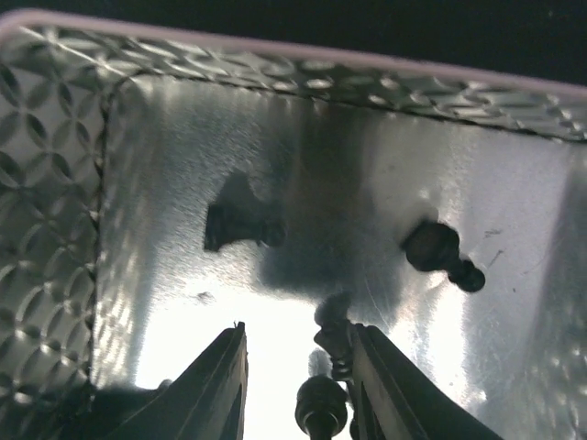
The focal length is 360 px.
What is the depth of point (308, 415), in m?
0.111
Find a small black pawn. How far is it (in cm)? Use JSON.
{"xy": [431, 247], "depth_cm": 11.0}
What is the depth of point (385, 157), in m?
0.109
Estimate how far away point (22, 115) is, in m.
0.080
